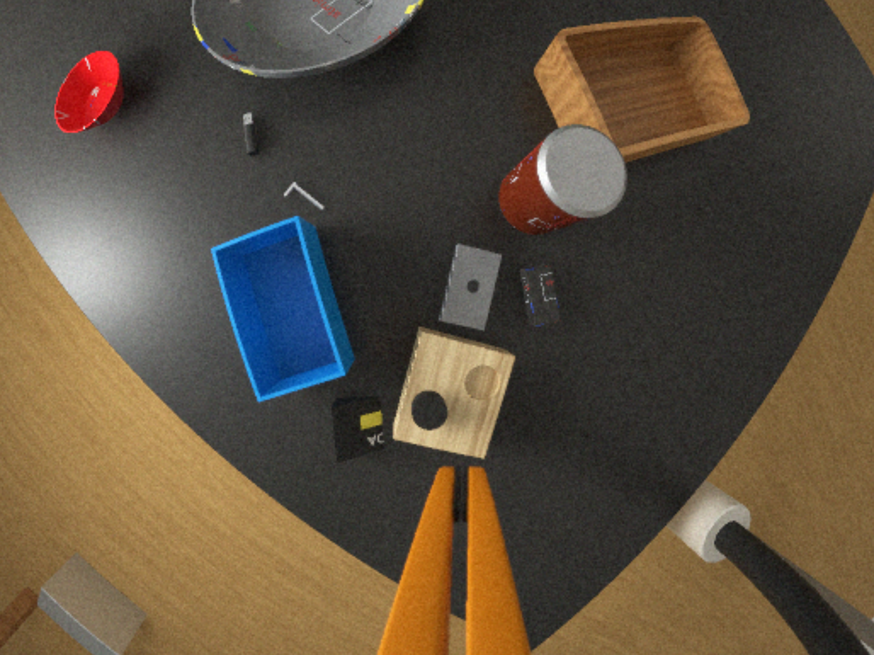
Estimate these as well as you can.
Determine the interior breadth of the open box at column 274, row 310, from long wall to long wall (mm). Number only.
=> 68
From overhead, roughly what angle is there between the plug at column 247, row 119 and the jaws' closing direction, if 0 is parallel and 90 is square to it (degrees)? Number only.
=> 77
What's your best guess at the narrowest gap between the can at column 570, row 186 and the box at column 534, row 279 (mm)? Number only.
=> 29
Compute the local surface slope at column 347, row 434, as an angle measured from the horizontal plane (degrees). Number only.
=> 37
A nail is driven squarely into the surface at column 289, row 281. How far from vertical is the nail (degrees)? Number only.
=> 0
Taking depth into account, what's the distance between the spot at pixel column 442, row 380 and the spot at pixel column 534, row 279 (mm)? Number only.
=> 118
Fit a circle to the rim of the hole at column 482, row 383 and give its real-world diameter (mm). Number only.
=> 30
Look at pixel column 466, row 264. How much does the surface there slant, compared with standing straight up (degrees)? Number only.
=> 90
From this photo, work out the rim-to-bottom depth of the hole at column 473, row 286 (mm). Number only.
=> 11
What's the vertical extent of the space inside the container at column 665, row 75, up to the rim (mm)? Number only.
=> 62
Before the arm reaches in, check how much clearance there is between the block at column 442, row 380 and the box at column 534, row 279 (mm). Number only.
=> 32
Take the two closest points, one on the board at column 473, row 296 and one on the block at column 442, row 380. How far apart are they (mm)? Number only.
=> 10
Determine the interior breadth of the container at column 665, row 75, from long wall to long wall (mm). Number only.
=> 111
